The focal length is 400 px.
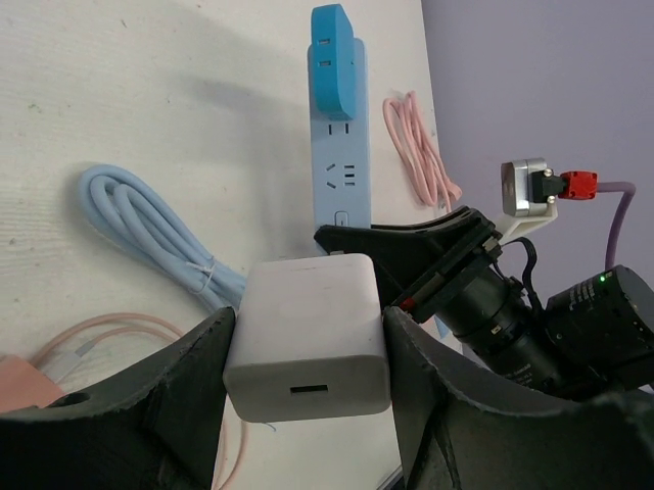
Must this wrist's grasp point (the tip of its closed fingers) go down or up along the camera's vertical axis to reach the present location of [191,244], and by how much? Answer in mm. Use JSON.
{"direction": "up", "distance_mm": 27}

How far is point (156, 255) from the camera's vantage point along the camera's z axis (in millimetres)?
256

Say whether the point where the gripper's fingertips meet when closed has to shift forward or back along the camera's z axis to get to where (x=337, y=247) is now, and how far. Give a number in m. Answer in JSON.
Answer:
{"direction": "forward", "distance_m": 0.154}

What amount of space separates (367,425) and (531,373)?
0.216 metres

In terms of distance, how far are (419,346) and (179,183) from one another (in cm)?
23.9

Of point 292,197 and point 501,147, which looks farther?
point 501,147

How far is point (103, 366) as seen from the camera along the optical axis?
237 millimetres

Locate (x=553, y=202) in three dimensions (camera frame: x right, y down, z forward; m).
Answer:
(0.152, -0.031, 0.273)

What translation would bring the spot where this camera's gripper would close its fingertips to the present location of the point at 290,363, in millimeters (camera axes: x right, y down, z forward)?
(-5, 10, -30)

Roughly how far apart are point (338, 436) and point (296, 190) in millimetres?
250

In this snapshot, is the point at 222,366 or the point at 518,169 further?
the point at 518,169

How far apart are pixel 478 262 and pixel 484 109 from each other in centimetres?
50.5

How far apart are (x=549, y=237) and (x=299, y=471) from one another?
1.698 feet

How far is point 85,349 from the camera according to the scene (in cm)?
23.0

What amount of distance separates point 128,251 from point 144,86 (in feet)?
0.379

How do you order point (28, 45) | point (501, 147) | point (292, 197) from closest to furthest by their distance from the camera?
point (28, 45) → point (292, 197) → point (501, 147)

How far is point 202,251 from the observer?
0.281 meters

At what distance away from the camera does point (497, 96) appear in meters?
0.668

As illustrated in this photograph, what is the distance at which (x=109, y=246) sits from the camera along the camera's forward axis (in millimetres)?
246

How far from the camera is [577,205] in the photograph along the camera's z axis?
609 mm

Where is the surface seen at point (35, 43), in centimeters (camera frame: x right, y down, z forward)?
(-16.9, -11.6, 22.4)

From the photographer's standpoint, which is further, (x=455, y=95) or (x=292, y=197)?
(x=455, y=95)

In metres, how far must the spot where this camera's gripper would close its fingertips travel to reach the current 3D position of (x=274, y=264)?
0.028

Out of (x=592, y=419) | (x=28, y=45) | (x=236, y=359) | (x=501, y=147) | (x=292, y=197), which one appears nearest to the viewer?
(x=592, y=419)

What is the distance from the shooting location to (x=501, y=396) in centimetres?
7.0

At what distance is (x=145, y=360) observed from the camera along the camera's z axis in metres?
0.095

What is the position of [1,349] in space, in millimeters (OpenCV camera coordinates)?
(-169, 52, 201)
